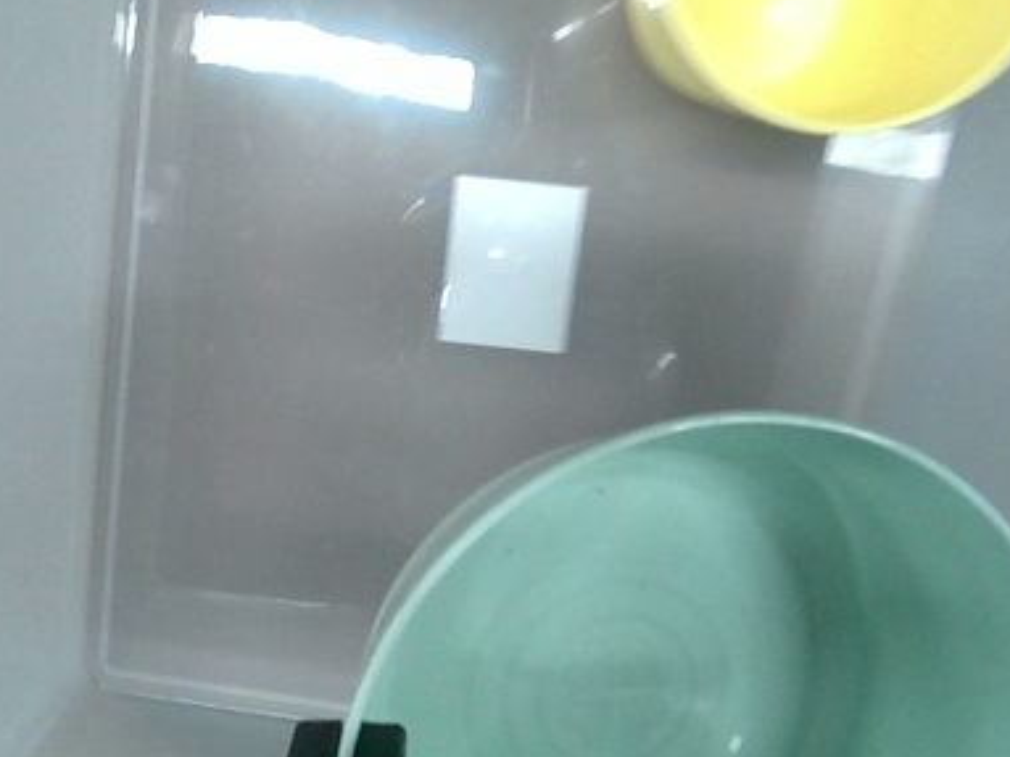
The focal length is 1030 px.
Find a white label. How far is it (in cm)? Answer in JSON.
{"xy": [515, 265], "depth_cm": 28.3}
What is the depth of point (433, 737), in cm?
18.9
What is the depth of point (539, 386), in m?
0.291
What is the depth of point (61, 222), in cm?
26.1
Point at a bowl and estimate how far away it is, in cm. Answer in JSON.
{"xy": [750, 700], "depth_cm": 19.6}
